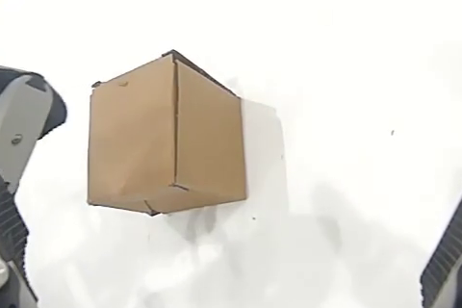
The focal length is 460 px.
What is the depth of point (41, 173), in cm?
46.9
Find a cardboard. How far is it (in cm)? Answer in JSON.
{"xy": [163, 125], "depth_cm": 28.8}
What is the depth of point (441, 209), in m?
0.26
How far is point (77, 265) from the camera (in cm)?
40.5
